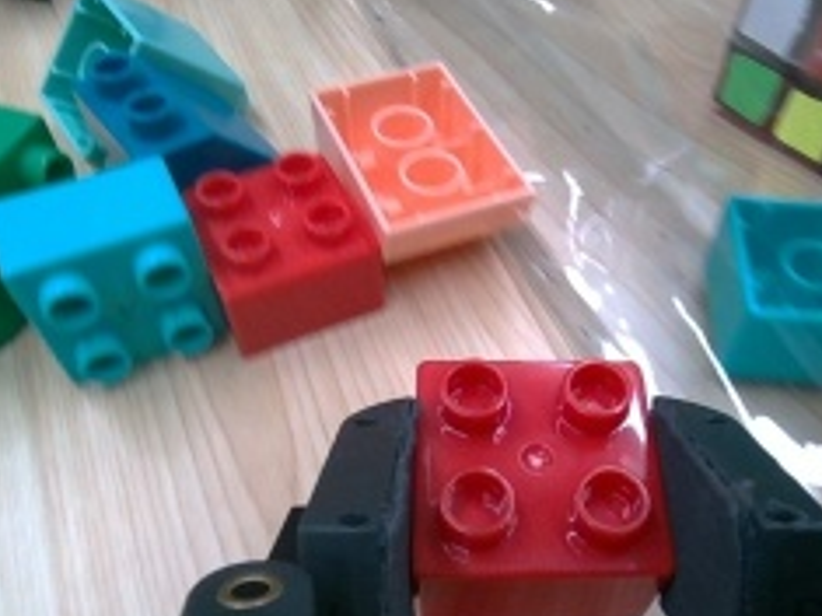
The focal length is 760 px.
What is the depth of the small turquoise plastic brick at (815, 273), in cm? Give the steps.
Actual span ≈ 3.6 cm
Edge pixels: (815, 204), (815, 383)
Apparent span = 383 − 204 = 179 px
Depth = focal length × actual span ÷ apparent span = 760 × 3.6 ÷ 179 = 15.3 cm
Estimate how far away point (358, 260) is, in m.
0.147
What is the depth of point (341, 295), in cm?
15.2
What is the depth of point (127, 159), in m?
0.148
